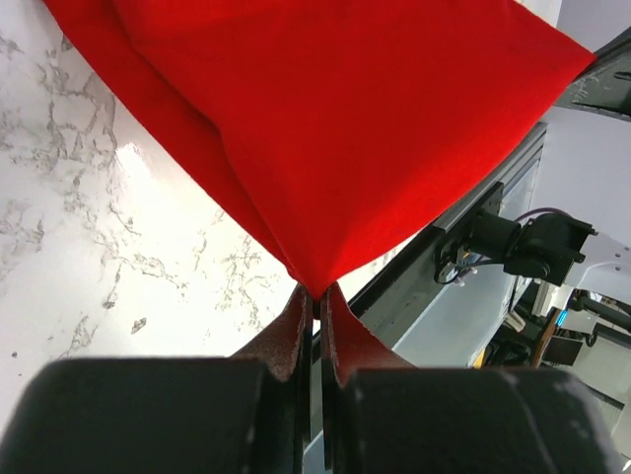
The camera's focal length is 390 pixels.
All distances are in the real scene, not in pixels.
1. Measure the straight-line distance from point (474, 313) to point (217, 100).
~777 mm
2. So how far away from us is point (24, 140) in this picture?
The camera is 156 mm from point (24, 140).
3. How far into the scene is point (217, 100), counting from the camera?
Approximately 152 mm.
4. Range to point (377, 25)?
188 mm or so.
5. Which sits further from the lens, point (474, 313) or point (277, 66)?
Farther: point (474, 313)
6. For this image, determine the depth of point (382, 346).
85 mm or so.
7. Where along the depth axis is point (317, 178), counting from the camera?
149 mm, roughly.
